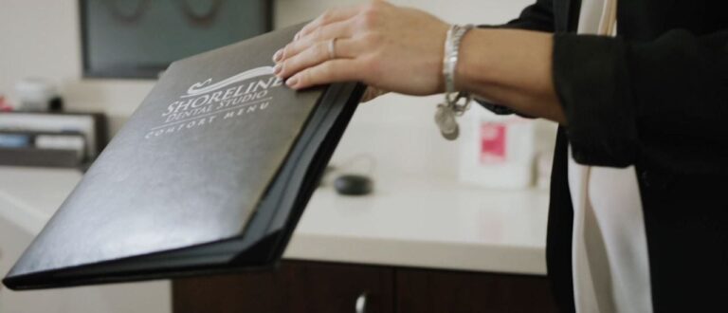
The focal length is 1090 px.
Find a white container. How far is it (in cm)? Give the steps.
Position in the image: (497, 150)
Edge pixels: (463, 118), (532, 184)
Apparent size = sqrt((532 - 463)**2 + (184 - 118)**2) = 95 px
Physical size ~ 18.0 cm
Depth = focal length * physical size / apparent size = 1090 * 18.0 / 95 = 206.5 cm
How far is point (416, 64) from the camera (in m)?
0.926
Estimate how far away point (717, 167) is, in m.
0.883
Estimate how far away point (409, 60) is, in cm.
93.0
